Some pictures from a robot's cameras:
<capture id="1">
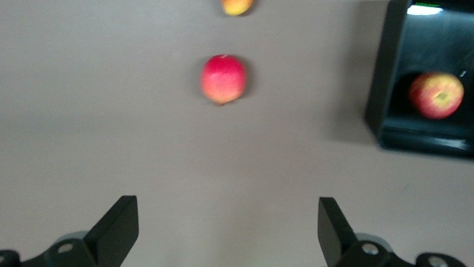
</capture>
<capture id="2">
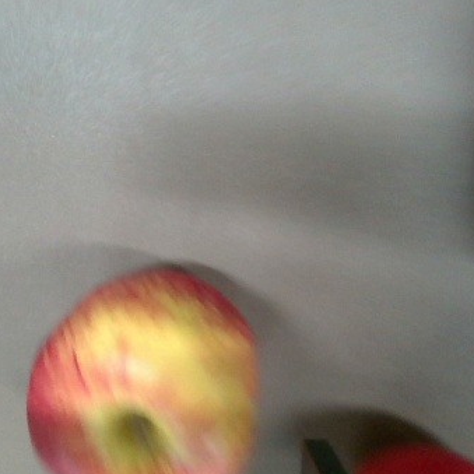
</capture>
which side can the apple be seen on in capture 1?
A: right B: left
A

